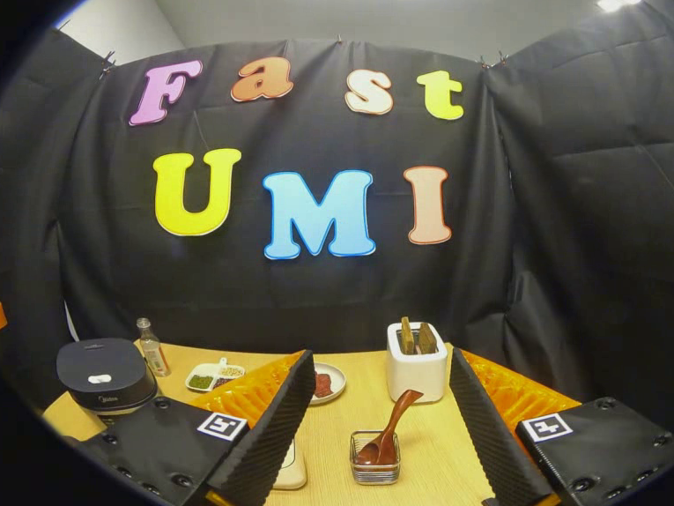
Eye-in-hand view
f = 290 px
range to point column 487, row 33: 38 inches
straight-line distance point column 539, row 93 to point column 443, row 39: 28 inches
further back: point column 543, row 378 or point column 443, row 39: Point column 443, row 39
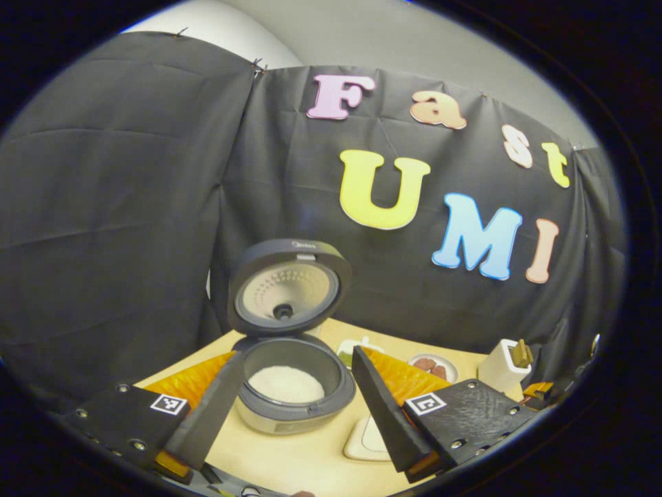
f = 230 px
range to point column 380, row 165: 32 inches
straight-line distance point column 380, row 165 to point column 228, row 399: 36 inches
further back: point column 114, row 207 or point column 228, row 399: Point column 114, row 207
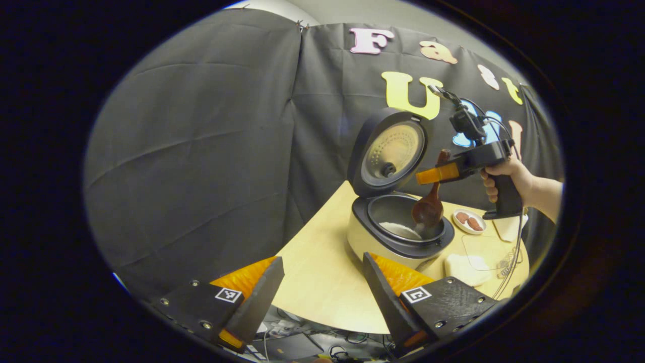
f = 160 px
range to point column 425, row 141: 15 inches
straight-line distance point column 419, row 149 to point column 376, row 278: 17 inches
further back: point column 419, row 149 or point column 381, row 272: Point column 419, row 149
